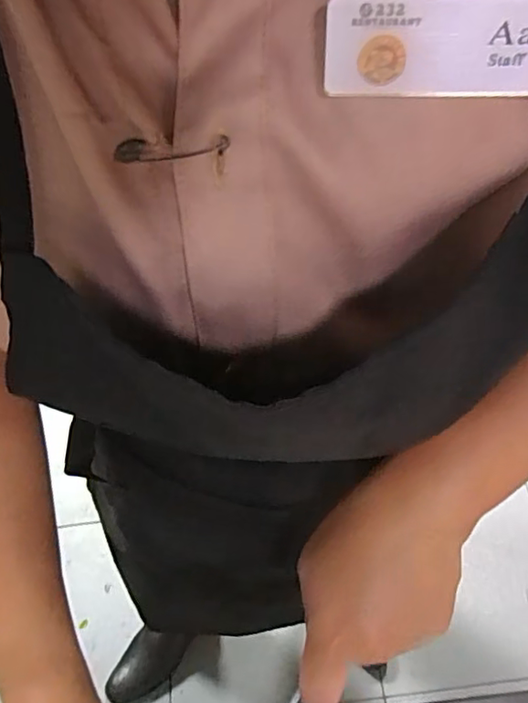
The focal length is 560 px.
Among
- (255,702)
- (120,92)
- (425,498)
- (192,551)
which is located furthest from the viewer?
(255,702)

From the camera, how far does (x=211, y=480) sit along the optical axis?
1.125 feet

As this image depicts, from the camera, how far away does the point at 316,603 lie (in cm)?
29.1

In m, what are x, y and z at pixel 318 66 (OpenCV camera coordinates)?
(0.016, -0.084, 0.164)

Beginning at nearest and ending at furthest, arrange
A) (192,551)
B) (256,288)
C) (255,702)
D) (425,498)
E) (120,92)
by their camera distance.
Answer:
(120,92), (256,288), (425,498), (192,551), (255,702)

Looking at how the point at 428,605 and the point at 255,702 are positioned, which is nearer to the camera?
the point at 428,605

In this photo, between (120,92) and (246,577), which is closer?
(120,92)

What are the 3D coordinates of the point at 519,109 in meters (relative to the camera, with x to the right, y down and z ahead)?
(0.075, -0.072, 0.165)

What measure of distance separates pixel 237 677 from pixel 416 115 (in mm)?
1186

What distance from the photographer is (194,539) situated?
1.387ft

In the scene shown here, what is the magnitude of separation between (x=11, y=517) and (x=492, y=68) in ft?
1.008

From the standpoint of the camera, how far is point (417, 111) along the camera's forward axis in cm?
16.6

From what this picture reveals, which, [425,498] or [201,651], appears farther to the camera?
[201,651]

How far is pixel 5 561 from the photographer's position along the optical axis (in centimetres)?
30.3

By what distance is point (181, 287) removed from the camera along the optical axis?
0.198m

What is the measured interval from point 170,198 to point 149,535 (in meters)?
0.341

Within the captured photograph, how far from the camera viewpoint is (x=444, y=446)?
274 millimetres

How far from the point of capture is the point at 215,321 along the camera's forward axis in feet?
0.655

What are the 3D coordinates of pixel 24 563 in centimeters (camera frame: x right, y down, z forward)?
(-13.2, 11.7, 30.7)

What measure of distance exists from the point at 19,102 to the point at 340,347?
13.8 cm

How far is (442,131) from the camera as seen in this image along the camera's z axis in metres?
0.169

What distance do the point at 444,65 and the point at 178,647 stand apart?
1207 mm

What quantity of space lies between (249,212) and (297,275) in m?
0.028
